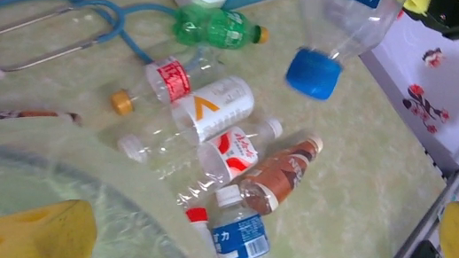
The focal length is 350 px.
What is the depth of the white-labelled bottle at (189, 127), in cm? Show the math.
Physical size ≈ 6.4 cm
Endpoints: (175, 101), (198, 144)
Size in pixels = √((198 - 175)² + (144 - 101)²) = 49 px
Distance = focal length · physical size / size in pixels = 350 · 6.4 / 49 = 45.7 cm
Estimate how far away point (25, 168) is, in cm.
15.1
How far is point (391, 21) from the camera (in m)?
0.21
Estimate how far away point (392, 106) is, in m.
0.75
